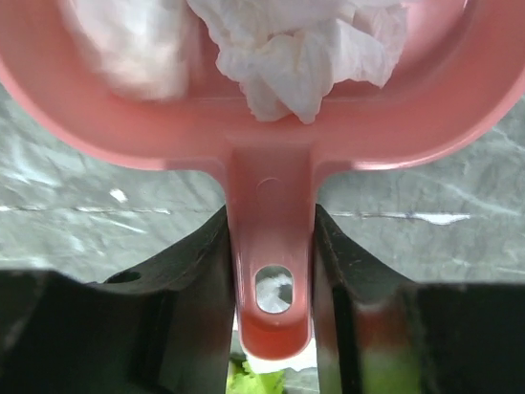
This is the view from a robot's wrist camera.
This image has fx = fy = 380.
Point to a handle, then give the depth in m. (x=271, y=251), 0.123 m
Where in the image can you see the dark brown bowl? I can't find the dark brown bowl in this picture.
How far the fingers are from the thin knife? I can't see the thin knife here.
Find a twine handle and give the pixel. I can't find the twine handle in this picture.
